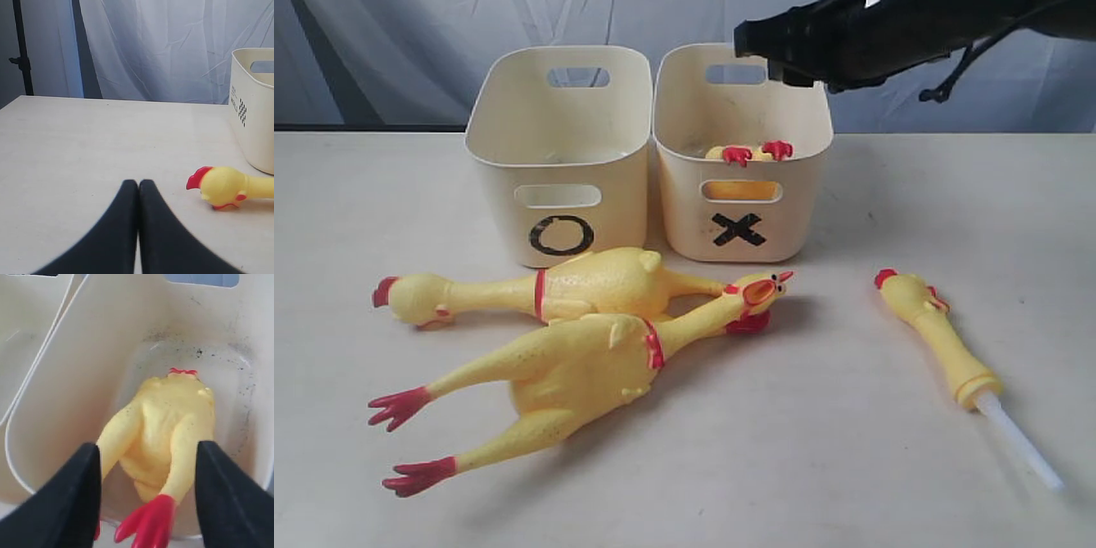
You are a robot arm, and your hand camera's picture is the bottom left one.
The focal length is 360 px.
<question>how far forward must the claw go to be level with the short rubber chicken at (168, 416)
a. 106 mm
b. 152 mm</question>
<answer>b</answer>
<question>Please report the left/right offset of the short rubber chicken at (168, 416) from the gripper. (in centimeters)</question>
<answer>1.8 cm right</answer>
